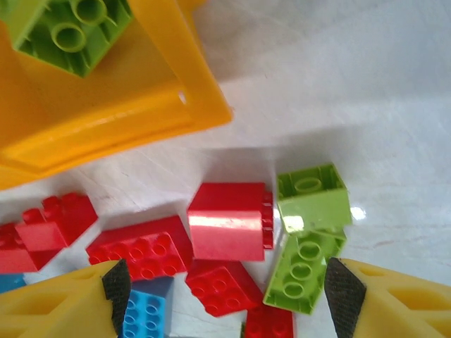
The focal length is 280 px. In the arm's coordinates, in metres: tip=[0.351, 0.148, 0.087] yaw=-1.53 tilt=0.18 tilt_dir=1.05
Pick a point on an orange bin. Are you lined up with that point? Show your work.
Orange bin: pixel (106, 120)
Spot straight below the gripper: (240, 206)
Gap right in the image ≈ -0.053 m
Gap up in the image ≈ 0.045 m
Image right, in the arm's axes = (cos(yaw), sin(yaw)) = (cos(-1.53), sin(-1.53)) = (0.041, -0.999)
Image up, in the arm's axes = (-sin(yaw), cos(yaw)) = (0.999, 0.041)
Move = gap right × image right + gap up × image up = -0.053 × (0.041, -0.999) + 0.045 × (0.999, 0.041) = (0.043, 0.055) m
Goal = tip + move = (0.351, 0.148) + (0.043, 0.055) = (0.394, 0.203) m
Length of the move = √(0.043² + 0.055²) = 0.070 m
Lined up (within 0.02 m)? 0.070 ≥ 0.02, so no
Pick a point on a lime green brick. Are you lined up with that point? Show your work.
Lime green brick: pixel (71, 29)
Spot straight below the gripper: (240, 206)
Gap right in the image ≈ -0.076 m
Gap up in the image ≈ 0.082 m
Image right, in the arm's axes = (cos(yaw), sin(yaw)) = (cos(-1.53), sin(-1.53)) = (0.041, -0.999)
Image up, in the arm's axes = (-sin(yaw), cos(yaw)) = (0.999, 0.041)
Move = gap right × image right + gap up × image up = -0.076 × (0.041, -0.999) + 0.082 × (0.999, 0.041) = (0.079, 0.079) m
Goal = tip + move = (0.351, 0.148) + (0.079, 0.079) = (0.430, 0.227) m
Length of the move = √(0.079² + 0.079²) = 0.112 m
Lined up (within 0.02 m)? 0.112 ≥ 0.02, so no
